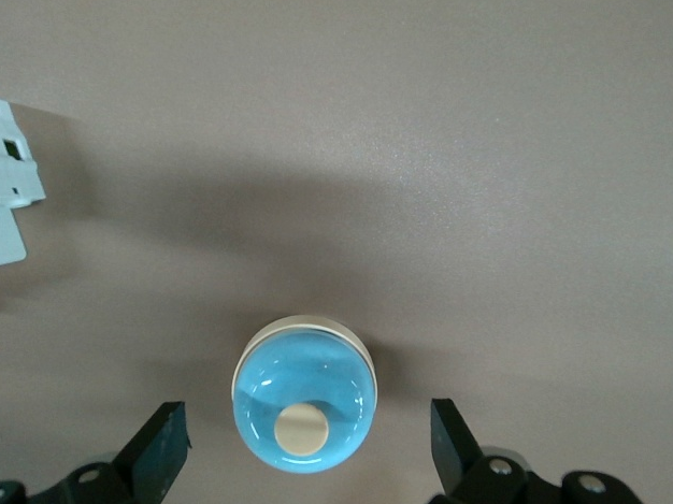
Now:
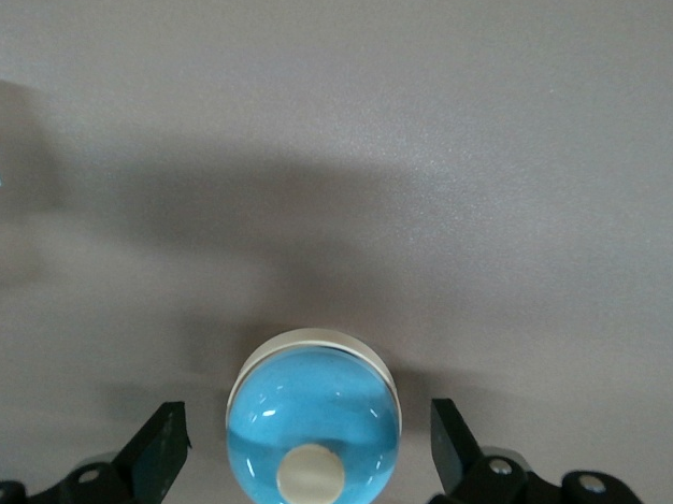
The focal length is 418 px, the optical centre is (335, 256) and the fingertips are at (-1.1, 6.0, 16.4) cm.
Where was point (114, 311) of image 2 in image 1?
[138, 301]
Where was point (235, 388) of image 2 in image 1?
[240, 364]
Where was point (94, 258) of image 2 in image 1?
[122, 257]
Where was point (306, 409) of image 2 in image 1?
[297, 378]
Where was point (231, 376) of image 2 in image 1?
[237, 354]
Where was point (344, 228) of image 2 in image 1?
[329, 232]
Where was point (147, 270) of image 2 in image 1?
[166, 267]
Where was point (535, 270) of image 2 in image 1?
[488, 266]
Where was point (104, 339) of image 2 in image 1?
[130, 324]
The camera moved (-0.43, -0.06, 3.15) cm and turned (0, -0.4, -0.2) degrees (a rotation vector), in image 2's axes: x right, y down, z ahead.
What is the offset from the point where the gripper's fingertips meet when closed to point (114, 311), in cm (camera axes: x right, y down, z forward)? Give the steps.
In image 1: (138, 301)
Lens distortion: small
Corrected for the turn = (138, 301) rotated by (0, 0.4, 0.2) degrees = (141, 300)
Disparity in x = 141 - 114 = 27 px
Pixels from centre = 141 - 335 = -194 px
Depth = (focal length * move right - pixels from centre * move ahead) / disparity = (418 * (-0.43) - (-194) * 3.15) / 27 = (-179.74 - (-611.1)) / 27 = 431.36 / 27 = 16.0 cm
Right of the camera = (x - centre x) * depth / focal length = (114 - 335) * 16.0 / 418 = -8.5 cm
Down from the camera = (y - centre y) * depth / focal length = (311 - 256) * 16.0 / 418 = 2.1 cm
Offset = (right, down, depth) - fingertips = (-8.5, 2.1, 16.0) - (-1.1, 6.0, 16.4) = (-7.4, -3.9, -0.4) cm
Between the fingers? no
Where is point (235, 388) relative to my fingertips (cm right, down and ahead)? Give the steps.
In image 1: (240, 364)
Lens distortion: small
Corrected for the turn = (240, 364) rotated by (0, 0.4, 0.2) degrees = (243, 364)
Disparity in y = 364 - 388 = -24 px
Pixels from centre = 364 - 256 = 108 px
Depth = (focal length * move down - pixels from centre * move ahead) / disparity = (418 * (-0.06) - 108 * 3.15) / (-24) = (-25.08 - 340.2) / (-24) = -365.28 / (-24) = 15.2 cm
Right of the camera = (x - centre x) * depth / focal length = (235 - 335) * 15.2 / 418 = -3.6 cm
Down from the camera = (y - centre y) * depth / focal length = (388 - 256) * 15.2 / 418 = 4.8 cm
Offset = (right, down, depth) - fingertips = (-3.6, 4.8, 15.2) - (-1.1, 6.0, 16.4) = (-2.5, -1.2, -1.2) cm
Between the fingers? maybe
